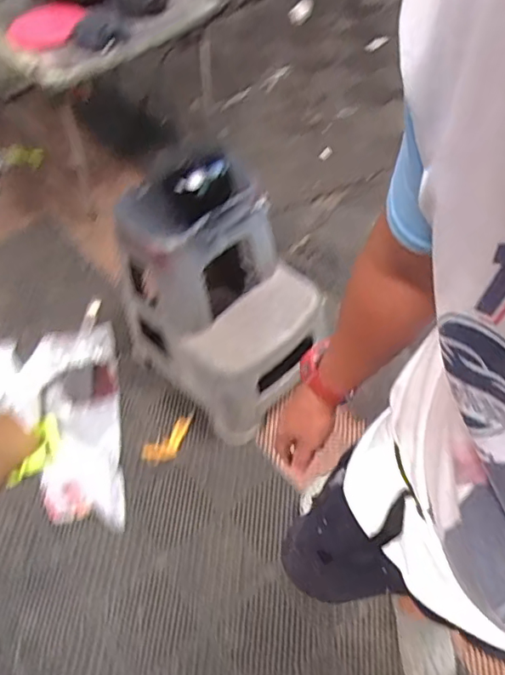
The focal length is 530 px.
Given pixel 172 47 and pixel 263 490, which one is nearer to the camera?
pixel 263 490

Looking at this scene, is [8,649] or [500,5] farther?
[8,649]

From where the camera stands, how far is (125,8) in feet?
5.661

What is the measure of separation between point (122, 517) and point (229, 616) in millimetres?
378

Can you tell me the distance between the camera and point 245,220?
4.253 ft

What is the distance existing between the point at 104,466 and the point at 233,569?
454 millimetres

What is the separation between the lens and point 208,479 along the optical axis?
146.8 cm

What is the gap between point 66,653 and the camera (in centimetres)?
124.7

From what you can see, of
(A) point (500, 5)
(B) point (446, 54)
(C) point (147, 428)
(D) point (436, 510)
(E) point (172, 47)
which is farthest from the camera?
(E) point (172, 47)

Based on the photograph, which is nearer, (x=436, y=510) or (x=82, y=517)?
(x=436, y=510)

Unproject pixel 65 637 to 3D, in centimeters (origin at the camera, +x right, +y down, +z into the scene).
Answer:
(-45.4, 72.4, 126.5)

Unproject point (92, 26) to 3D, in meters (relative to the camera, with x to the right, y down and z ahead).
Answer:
(-0.521, -1.007, 1.736)

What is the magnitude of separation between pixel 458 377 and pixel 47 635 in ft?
4.404

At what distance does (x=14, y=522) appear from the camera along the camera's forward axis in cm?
141.4

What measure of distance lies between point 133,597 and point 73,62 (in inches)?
59.50

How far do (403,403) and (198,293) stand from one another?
89.7cm

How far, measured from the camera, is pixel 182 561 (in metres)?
1.341

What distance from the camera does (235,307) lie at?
4.648ft

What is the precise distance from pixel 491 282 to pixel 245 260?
1493mm

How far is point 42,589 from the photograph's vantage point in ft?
4.336

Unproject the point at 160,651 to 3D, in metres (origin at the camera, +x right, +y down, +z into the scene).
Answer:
(-0.217, 0.738, 1.234)

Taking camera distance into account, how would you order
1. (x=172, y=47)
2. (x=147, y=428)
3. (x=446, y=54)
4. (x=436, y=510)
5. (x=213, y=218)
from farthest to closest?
(x=172, y=47) > (x=147, y=428) > (x=213, y=218) > (x=436, y=510) > (x=446, y=54)

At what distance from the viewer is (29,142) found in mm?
2472
